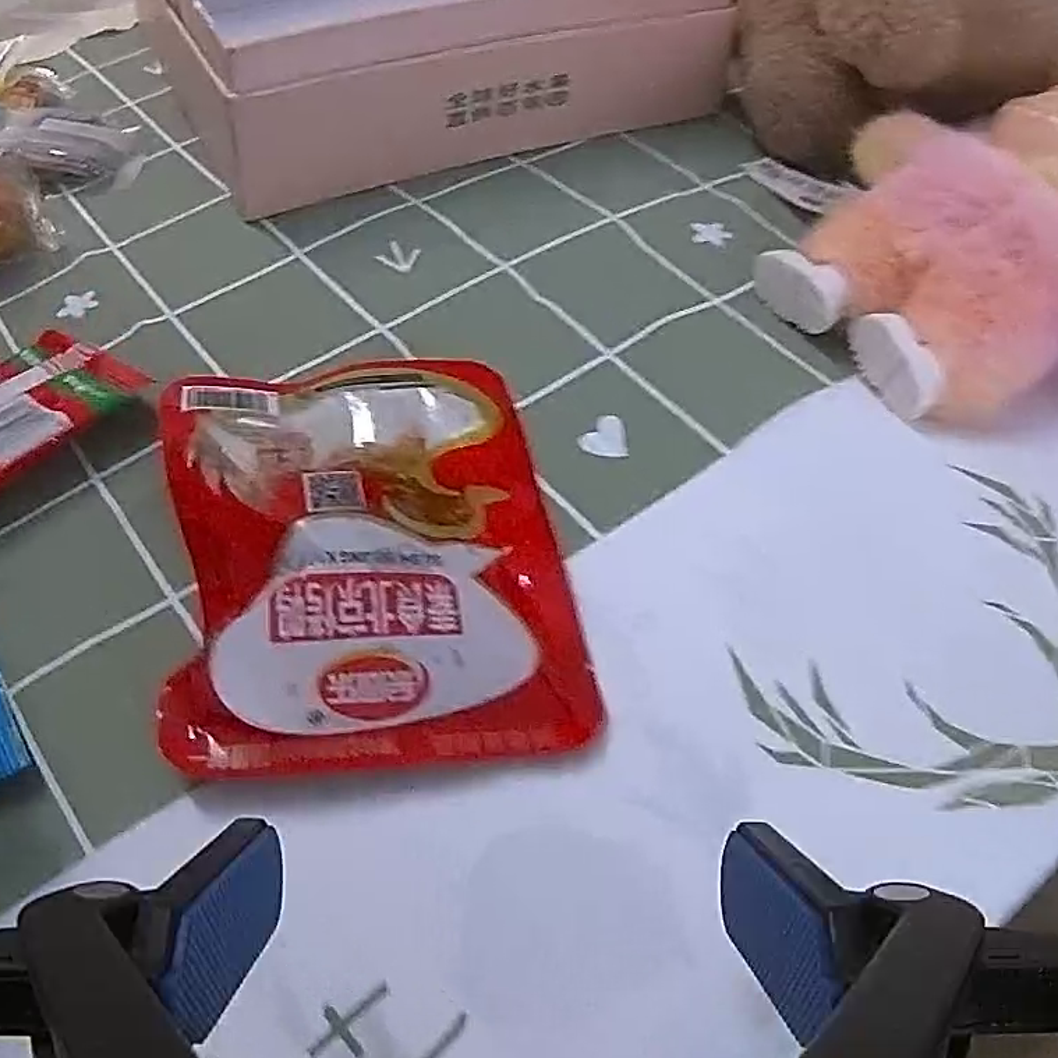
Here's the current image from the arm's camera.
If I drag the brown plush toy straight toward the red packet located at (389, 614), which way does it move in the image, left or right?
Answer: left
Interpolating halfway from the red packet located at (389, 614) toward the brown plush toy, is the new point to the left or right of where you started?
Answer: right
